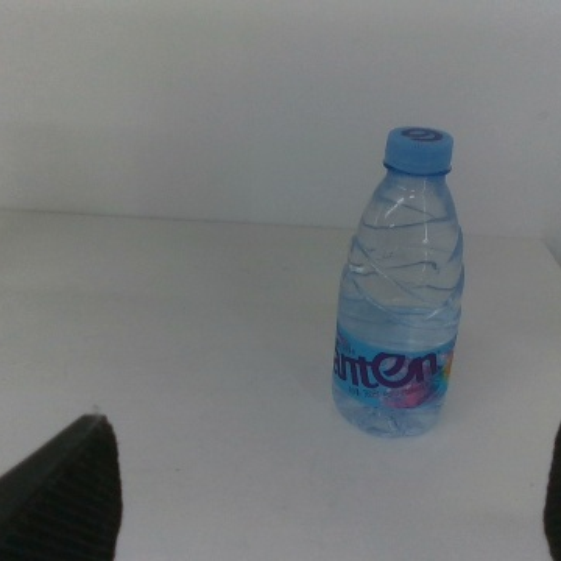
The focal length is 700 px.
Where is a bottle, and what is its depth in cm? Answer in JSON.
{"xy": [402, 273], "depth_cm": 35.0}
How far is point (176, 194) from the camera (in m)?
0.64
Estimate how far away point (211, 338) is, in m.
0.48
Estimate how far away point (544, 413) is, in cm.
42.8
